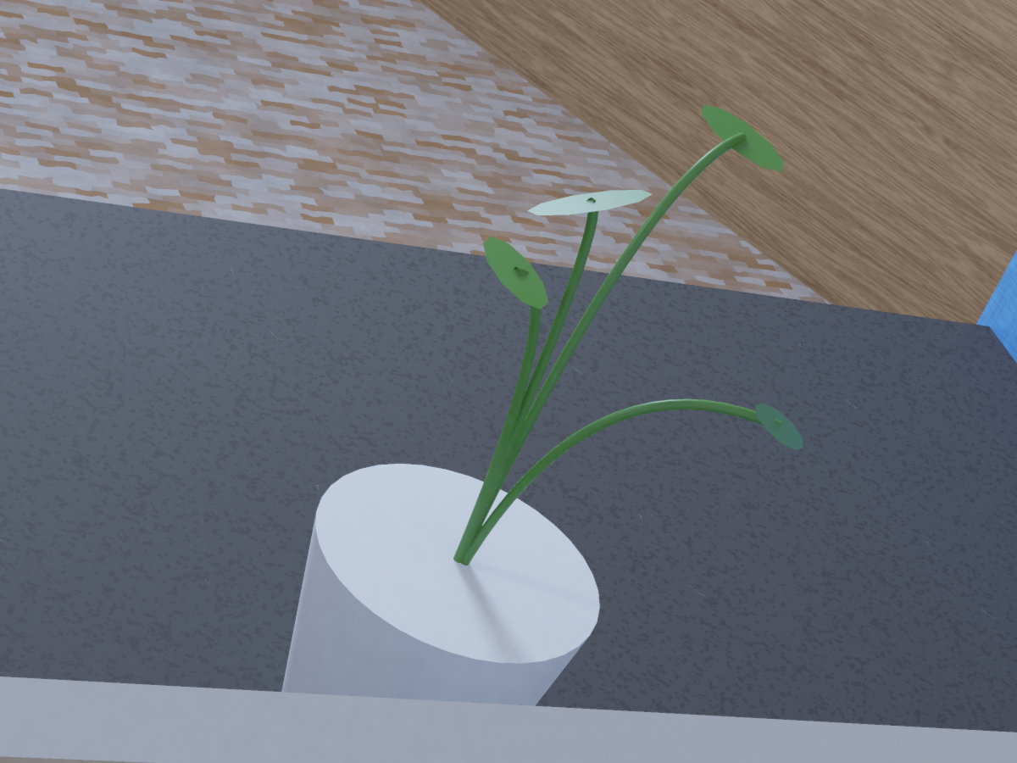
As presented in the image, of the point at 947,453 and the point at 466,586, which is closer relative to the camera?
the point at 466,586

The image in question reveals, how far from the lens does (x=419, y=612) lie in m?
1.030

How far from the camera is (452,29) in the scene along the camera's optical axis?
378.8 cm

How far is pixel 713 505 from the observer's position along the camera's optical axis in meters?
1.377

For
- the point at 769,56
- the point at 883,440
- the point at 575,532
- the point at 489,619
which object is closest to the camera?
the point at 489,619

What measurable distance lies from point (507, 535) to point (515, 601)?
0.140ft

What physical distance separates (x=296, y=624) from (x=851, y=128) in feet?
8.064

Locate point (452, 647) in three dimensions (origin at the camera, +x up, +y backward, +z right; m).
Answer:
(-0.101, -1.020, -0.021)

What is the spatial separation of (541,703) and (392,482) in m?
0.154

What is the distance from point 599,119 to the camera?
367.9 centimetres

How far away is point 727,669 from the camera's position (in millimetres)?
1265

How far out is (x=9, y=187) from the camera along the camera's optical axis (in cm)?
302.3

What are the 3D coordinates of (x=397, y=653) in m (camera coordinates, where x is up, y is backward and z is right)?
(-0.103, -1.024, -0.042)

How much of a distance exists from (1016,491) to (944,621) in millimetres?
163

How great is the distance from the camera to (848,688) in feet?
4.225

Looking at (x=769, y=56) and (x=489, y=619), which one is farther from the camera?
(x=769, y=56)

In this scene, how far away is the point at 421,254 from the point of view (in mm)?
1479

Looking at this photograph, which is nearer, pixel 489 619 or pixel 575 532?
pixel 489 619

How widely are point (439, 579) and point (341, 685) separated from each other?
56 mm

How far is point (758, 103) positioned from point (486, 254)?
8.445 ft

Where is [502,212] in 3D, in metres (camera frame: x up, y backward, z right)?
(0.213, -3.399, -0.008)

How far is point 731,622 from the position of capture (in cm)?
129.8

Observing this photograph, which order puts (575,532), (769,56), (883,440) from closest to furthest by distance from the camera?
(575,532) → (883,440) → (769,56)
